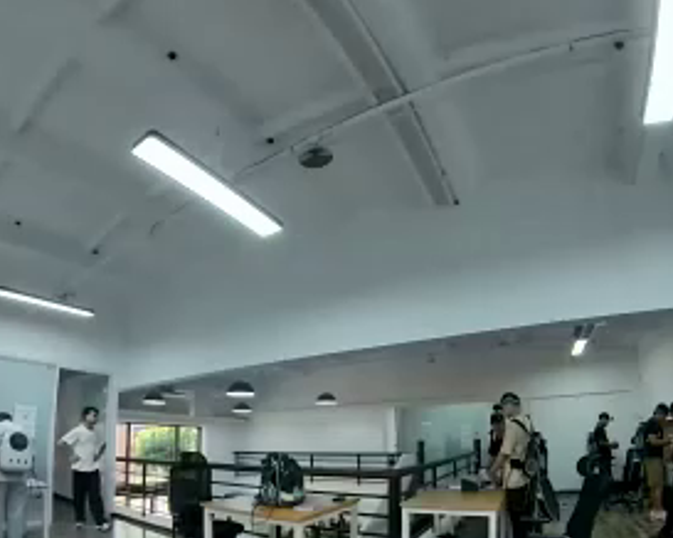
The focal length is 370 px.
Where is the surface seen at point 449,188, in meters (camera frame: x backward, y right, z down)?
(-3.395, 1.001, -0.734)

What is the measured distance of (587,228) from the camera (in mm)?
2903

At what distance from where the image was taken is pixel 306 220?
4072 millimetres

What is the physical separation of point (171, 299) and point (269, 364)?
2.128 meters

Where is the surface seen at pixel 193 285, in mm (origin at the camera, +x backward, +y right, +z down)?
(-4951, -1955, 160)

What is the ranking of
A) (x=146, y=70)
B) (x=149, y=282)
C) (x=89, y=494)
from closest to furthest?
1. (x=146, y=70)
2. (x=89, y=494)
3. (x=149, y=282)

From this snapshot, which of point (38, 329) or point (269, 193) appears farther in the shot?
point (38, 329)

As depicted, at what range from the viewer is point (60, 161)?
9.704 feet

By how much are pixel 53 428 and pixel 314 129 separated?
494.5 centimetres

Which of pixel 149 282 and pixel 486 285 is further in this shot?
pixel 149 282

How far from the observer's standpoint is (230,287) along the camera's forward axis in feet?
14.992

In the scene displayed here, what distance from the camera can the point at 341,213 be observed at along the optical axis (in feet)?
13.029

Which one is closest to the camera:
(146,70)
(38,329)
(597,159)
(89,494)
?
(146,70)

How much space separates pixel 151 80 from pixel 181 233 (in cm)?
200.5

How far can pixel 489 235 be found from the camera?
3289 mm

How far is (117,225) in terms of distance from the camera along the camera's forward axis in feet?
12.941

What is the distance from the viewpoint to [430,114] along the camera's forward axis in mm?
2774

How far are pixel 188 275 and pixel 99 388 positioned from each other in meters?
2.258

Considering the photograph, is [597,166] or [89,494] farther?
[89,494]

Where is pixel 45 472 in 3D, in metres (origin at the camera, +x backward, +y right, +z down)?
(-3.590, -3.956, 2.490)

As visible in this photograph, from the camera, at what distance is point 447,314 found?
10.419 ft

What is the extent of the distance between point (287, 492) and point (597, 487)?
222.7 cm

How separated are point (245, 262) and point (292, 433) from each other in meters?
2.500
